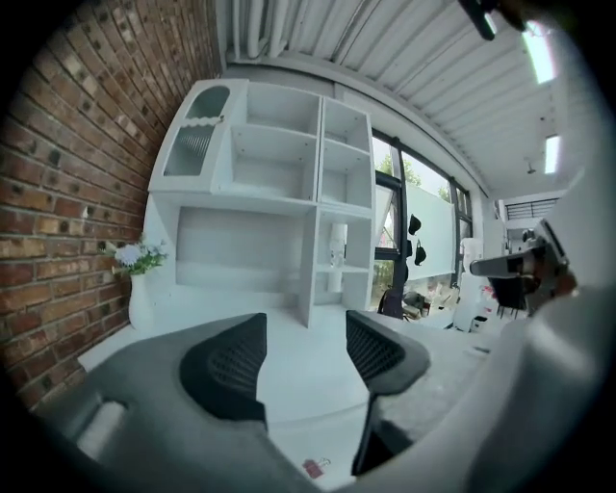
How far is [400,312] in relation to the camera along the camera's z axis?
1237 millimetres

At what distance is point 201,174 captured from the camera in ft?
1.441

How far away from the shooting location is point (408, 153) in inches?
63.64

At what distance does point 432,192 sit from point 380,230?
4.492ft

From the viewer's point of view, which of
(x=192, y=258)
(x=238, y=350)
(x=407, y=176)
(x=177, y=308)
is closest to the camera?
(x=238, y=350)

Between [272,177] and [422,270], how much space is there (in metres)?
2.129

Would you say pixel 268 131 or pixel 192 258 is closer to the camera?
pixel 268 131

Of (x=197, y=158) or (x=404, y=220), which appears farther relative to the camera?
(x=404, y=220)

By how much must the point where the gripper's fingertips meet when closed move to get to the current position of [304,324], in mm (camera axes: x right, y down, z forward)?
(-17, 302, 465)

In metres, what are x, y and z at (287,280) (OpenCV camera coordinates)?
(-0.116, 0.228, 0.843)

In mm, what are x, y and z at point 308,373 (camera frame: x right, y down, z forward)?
(5, 352, 312)

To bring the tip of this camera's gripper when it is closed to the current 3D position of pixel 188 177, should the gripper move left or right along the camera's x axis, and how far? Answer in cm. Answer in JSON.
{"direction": "left", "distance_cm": 45.1}

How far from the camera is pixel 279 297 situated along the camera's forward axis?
740mm

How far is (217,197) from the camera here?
515mm

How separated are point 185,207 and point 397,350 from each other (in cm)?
99.7

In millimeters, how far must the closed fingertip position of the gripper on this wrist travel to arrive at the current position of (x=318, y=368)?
374

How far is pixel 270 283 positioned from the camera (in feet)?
2.685

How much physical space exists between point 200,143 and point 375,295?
6.353ft

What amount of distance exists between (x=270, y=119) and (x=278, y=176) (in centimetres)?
41.0

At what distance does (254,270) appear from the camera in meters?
0.794

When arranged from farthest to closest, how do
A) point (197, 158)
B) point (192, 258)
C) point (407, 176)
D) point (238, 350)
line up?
point (407, 176) → point (192, 258) → point (197, 158) → point (238, 350)

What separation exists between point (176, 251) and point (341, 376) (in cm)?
96.1

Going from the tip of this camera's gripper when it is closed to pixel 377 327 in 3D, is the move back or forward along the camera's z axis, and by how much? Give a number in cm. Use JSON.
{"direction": "back", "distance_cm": 4.6}

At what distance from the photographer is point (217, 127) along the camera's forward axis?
444 mm

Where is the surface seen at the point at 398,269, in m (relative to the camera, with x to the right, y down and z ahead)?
(1.034, 0.300, 1.456)

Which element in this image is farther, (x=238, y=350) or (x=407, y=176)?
(x=407, y=176)

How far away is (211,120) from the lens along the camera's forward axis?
436mm
